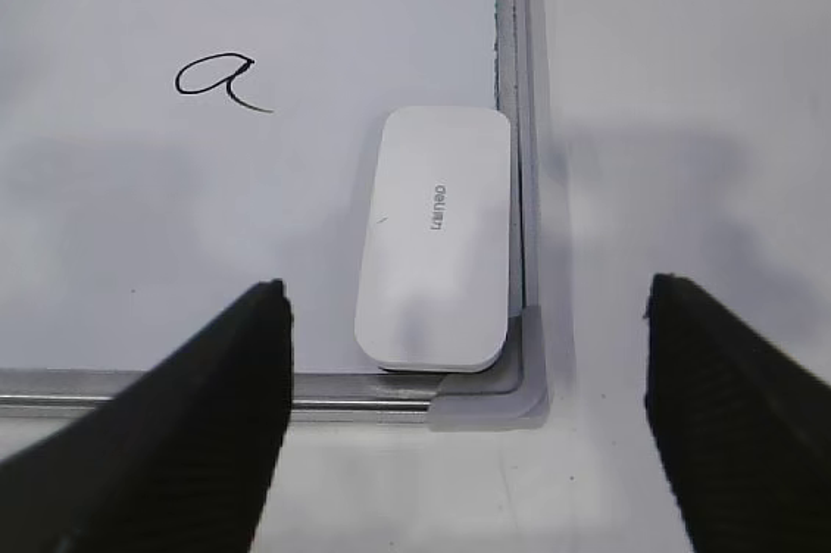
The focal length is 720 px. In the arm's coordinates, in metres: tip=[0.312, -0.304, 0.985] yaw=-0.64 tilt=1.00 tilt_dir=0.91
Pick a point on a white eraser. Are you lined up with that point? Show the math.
White eraser: at (436, 252)
Where the gripper would land, going straight down: (447, 503)
Offset right in the picture ≈ -0.006 m
Offset up in the picture ≈ 0.088 m
Picture right, in the arm's axes = (cos(yaw), sin(yaw)) = (cos(-0.64), sin(-0.64)) = (0.802, -0.597)
Picture up, in the arm's axes = (-sin(yaw), cos(yaw)) = (0.597, 0.802)
Move = offset right × picture right + offset up × picture up = -0.006 × (0.802, -0.597) + 0.088 × (0.597, 0.802) = (0.048, 0.074) m
Target = tip + move = (0.312, -0.304) + (0.048, 0.074) = (0.360, -0.230) m
Length of the move = √(0.048² + 0.074²) = 0.088 m
Lined up (within 0.02 m)? 0.088 ≥ 0.02, so no
